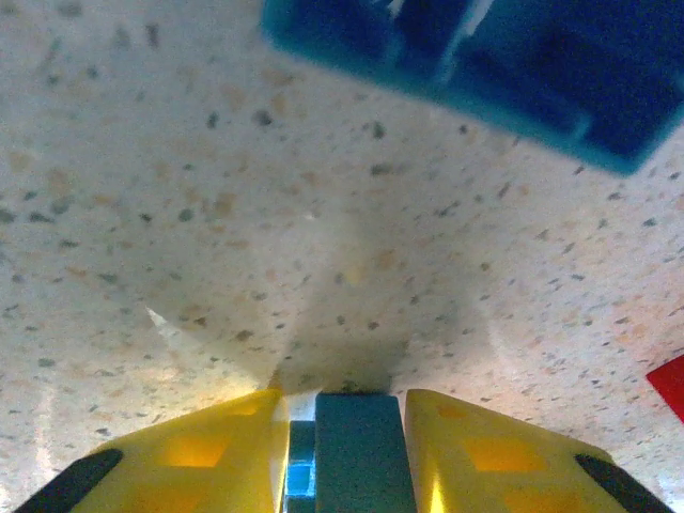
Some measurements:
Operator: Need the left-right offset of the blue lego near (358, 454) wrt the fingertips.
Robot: 0.2 cm right.
